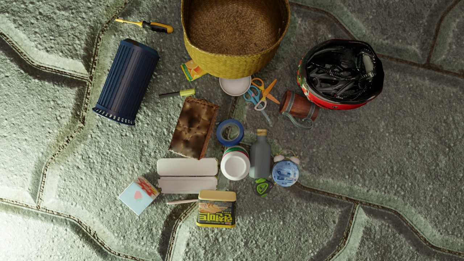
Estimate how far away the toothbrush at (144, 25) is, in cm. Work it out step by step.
Opposite edges: (115, 18), (173, 30)
Actual size across the view ≈ 19.5 cm
Size in pixels = sqrt((173 - 115)^2 + (30 - 18)^2) = 59 px
Focal length ≈ 330 px
Depth = focal length * actual size / size in pixels = 330 * 19.5 / 59 = 109.1 cm
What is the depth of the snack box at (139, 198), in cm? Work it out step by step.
Opposite edges: (150, 182), (127, 206)
Actual size across the view ≈ 10.9 cm
Size in pixels = sqrt((150 - 127)^2 + (206 - 182)^2) = 33 px
Depth = focal length * actual size / size in pixels = 330 * 10.9 / 33 = 109.0 cm
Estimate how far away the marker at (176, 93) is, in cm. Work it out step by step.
Opposite edges: (159, 97), (195, 91)
Actual size across the view ≈ 12.4 cm
Size in pixels = sqrt((195 - 159)^2 + (97 - 91)^2) = 36 px
Depth = focal length * actual size / size in pixels = 330 * 12.4 / 36 = 113.7 cm
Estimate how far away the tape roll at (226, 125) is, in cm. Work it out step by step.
Opposite edges: (216, 132), (244, 132)
Actual size across the view ≈ 9.3 cm
Size in pixels = 244 - 216 = 28 px
Depth = focal length * actual size / size in pixels = 330 * 9.3 / 28 = 109.6 cm
